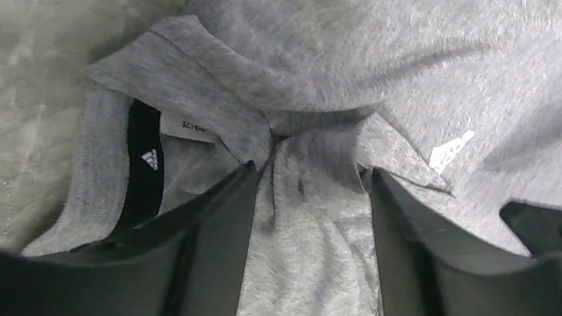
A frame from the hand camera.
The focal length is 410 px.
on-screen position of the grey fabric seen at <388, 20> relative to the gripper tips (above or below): above
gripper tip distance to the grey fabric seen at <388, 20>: 3.1 in
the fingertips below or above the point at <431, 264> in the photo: above
